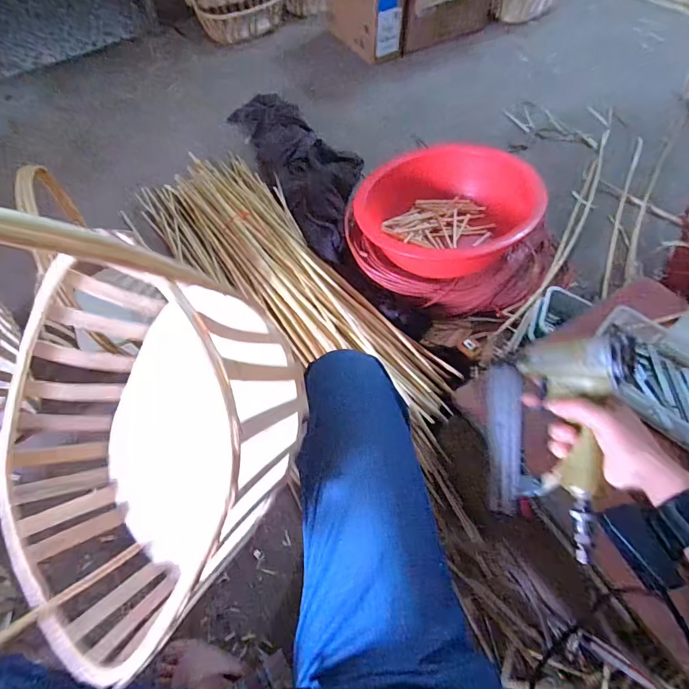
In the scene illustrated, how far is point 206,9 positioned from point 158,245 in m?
1.29

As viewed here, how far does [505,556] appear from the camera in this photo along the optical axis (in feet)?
2.51

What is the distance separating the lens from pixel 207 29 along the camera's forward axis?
5.900 feet

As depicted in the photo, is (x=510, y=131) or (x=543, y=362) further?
(x=510, y=131)

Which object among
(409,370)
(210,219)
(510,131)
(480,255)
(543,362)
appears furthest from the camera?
(510,131)

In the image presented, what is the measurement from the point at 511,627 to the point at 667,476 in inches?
19.98

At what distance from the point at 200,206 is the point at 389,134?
2.797ft

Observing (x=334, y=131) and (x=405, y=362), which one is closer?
(x=405, y=362)

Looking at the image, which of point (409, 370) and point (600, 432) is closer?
point (600, 432)

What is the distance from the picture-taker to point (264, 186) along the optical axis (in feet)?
4.29

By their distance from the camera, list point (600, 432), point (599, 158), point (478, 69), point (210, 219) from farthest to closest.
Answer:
1. point (478, 69)
2. point (599, 158)
3. point (210, 219)
4. point (600, 432)

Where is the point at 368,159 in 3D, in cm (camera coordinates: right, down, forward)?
(9.1, -72.6, 160.7)

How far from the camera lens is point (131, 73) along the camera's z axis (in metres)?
1.76

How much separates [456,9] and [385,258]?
4.829 ft

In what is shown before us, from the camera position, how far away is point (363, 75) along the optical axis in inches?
68.49

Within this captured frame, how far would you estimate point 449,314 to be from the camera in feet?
3.41

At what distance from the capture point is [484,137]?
165.1cm

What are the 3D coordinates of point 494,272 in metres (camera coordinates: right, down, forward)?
(0.383, -0.184, 1.060)

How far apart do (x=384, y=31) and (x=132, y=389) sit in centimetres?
186.9

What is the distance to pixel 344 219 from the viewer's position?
3.504 ft

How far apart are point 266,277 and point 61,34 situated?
171.3cm

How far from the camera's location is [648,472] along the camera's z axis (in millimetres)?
391

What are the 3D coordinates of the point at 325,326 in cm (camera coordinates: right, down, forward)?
(-4.6, -4.2, 95.9)
